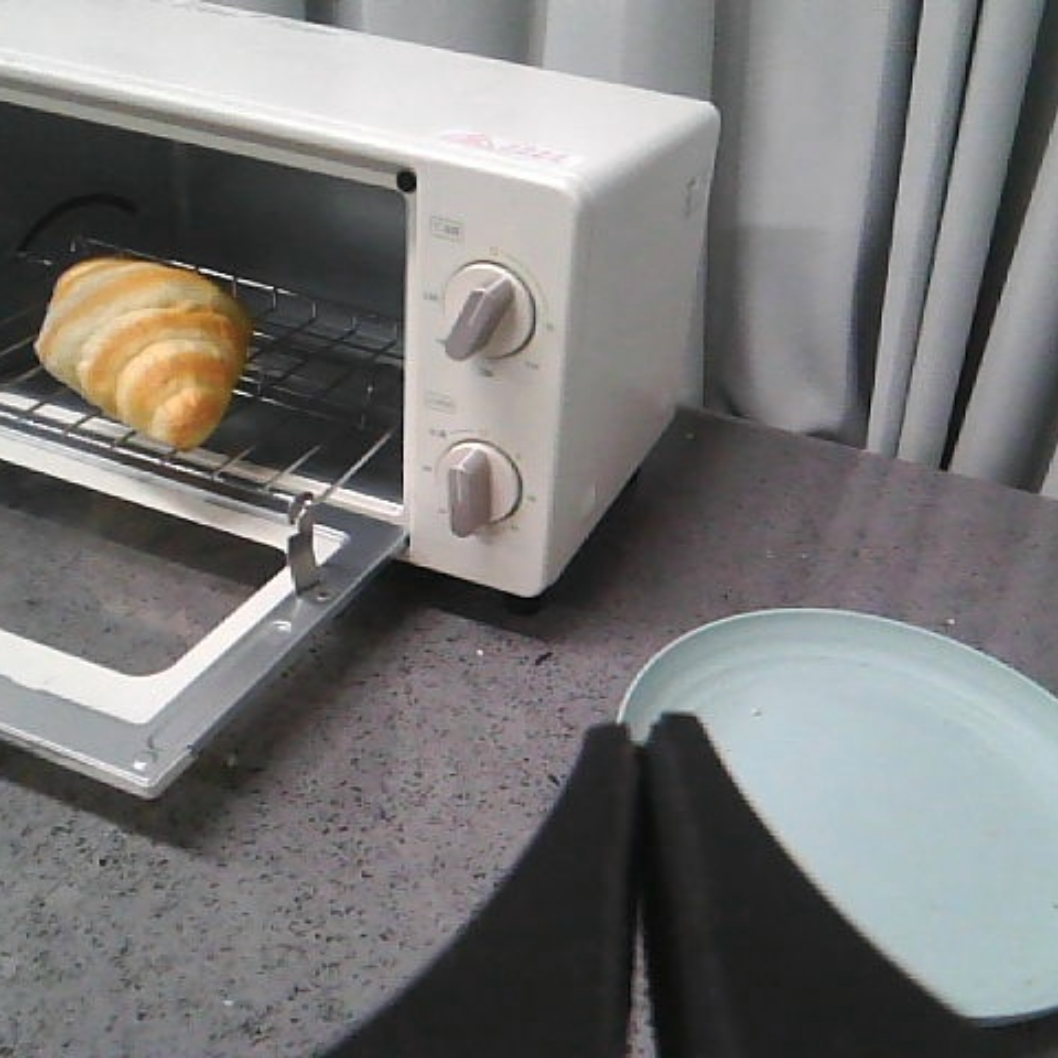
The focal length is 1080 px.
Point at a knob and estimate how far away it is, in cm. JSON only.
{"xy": [490, 303], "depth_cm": 40.2}
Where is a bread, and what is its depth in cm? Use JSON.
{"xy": [146, 340], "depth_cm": 45.0}
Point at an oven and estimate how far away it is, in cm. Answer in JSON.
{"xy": [455, 241], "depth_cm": 41.0}
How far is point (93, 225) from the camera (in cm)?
60.7
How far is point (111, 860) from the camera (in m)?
0.359
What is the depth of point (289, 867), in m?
0.366
